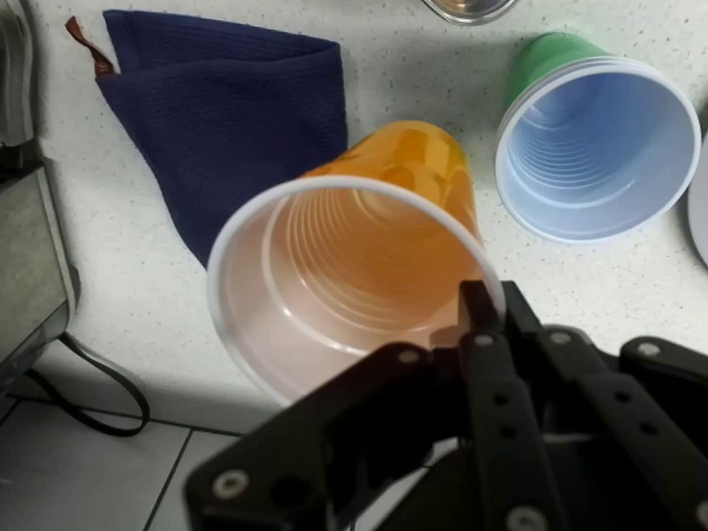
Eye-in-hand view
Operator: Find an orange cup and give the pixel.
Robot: (358, 251)
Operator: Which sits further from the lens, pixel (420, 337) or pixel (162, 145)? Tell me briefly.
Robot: Checking pixel (162, 145) against pixel (420, 337), the farther from the camera turns out to be pixel (162, 145).
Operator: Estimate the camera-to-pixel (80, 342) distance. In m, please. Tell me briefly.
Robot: The estimated depth of pixel (80, 342) from the camera is 0.584 metres.
